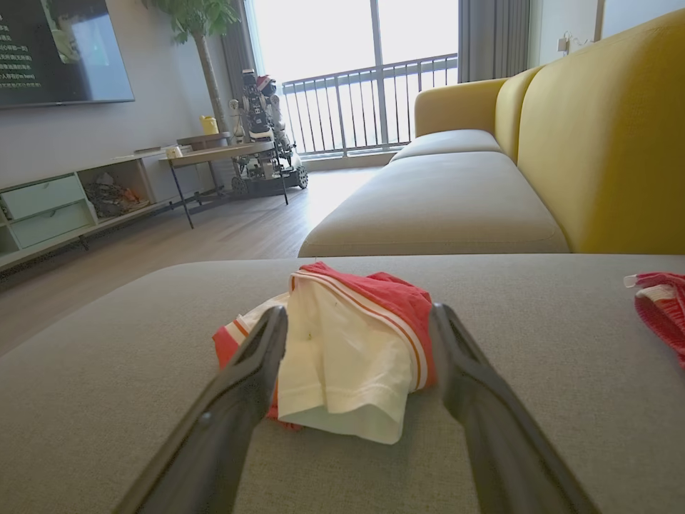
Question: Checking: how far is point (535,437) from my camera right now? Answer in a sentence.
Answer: The distance between the lens and point (535,437) is 6.0cm.

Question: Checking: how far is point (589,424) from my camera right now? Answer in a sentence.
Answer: The distance between the lens and point (589,424) is 21.9cm.

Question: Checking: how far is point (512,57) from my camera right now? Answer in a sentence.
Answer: The distance between the lens and point (512,57) is 329.6cm.

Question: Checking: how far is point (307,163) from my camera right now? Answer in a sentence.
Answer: The distance between the lens and point (307,163) is 425.9cm.

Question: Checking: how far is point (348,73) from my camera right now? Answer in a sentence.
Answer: The distance between the lens and point (348,73) is 403.2cm.

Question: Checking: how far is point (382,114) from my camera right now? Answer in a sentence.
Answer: The distance between the lens and point (382,114) is 407.2cm.

